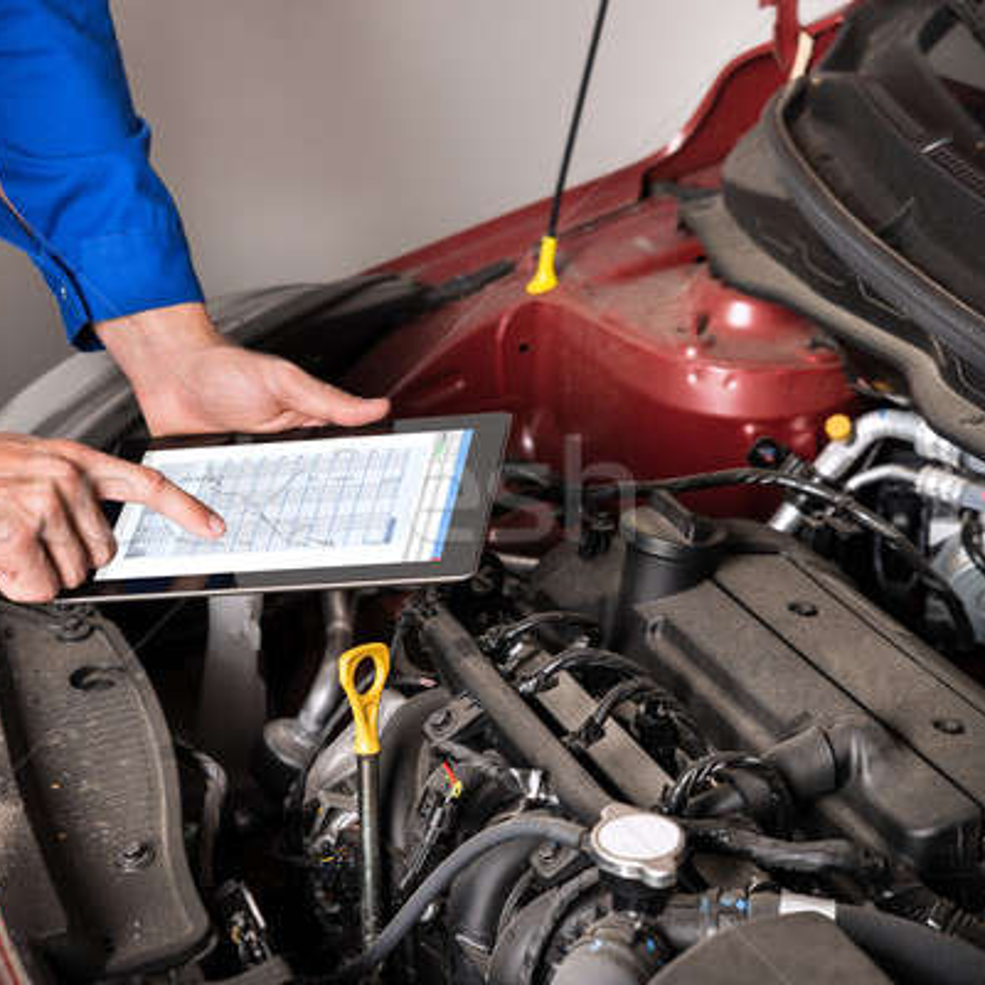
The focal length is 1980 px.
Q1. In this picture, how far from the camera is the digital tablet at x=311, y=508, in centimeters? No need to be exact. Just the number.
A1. 112

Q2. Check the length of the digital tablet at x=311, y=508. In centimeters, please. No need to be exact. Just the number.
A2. 25

